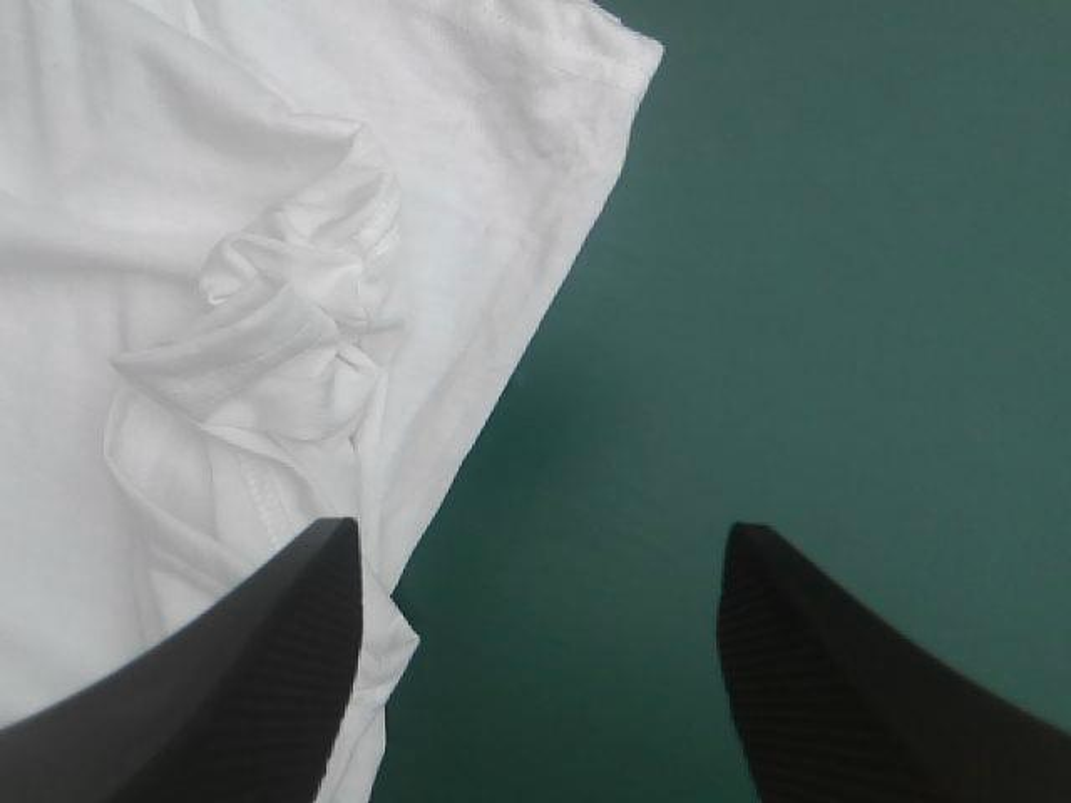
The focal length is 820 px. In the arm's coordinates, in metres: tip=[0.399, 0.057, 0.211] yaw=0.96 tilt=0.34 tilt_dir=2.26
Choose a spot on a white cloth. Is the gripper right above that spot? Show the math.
White cloth: pixel (310, 213)
Where the gripper would land: (497, 451)
Error right in the image ≈ -0.052 m
Error up in the image ≈ 0.067 m
Image right, in the arm's axes = (cos(yaw), sin(yaw)) = (cos(0.96), sin(0.96)) = (0.574, 0.819)
Image up, in the arm's axes = (-sin(yaw), cos(yaw)) = (-0.819, 0.574)
Move = error right * image right + error up * image up = -0.052 * (0.574, 0.819) + 0.067 * (-0.819, 0.574) = (-0.085, -0.004) m
Target = tip + move = (0.399, 0.057) + (-0.085, -0.004) = (0.314, 0.053) m
Distance to move = sqrt((-0.085)^2 + (-0.004)^2) = 0.085 m
Lined up (within 0.02 m)? 0.085 >= 0.02, so no
